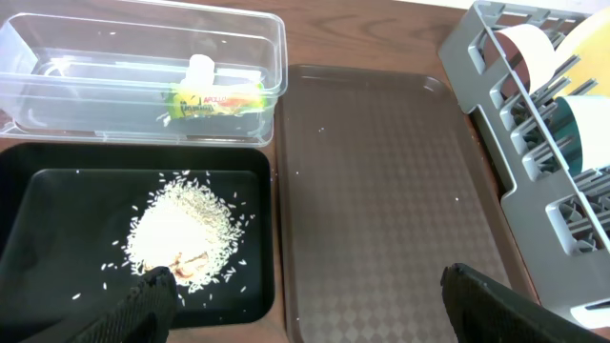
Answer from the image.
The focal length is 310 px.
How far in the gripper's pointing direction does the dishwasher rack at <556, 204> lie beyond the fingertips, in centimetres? 25 centimetres
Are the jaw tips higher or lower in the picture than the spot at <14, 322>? higher
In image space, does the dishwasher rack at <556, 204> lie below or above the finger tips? above
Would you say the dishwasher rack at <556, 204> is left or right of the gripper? right
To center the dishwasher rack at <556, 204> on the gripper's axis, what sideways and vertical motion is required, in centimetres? 30 centimetres to the right, then 13 centimetres down
